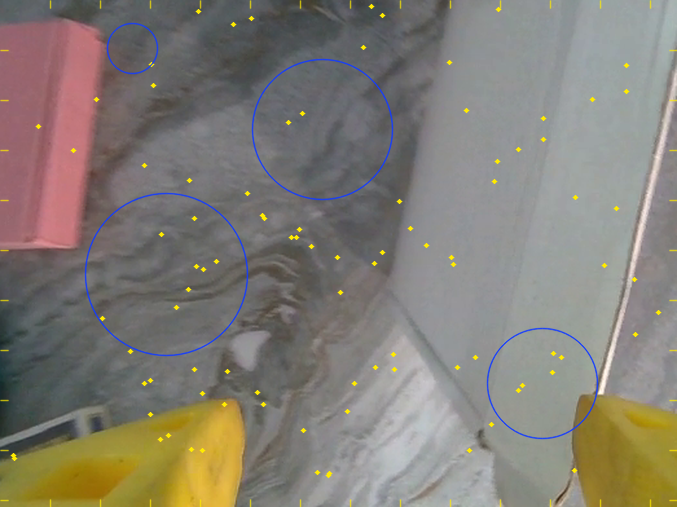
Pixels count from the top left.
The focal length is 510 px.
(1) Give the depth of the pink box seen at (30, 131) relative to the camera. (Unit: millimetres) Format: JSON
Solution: {"estimate_mm": 272}
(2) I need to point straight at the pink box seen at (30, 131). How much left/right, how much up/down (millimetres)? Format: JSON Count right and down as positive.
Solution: {"right_mm": -203, "down_mm": -6}
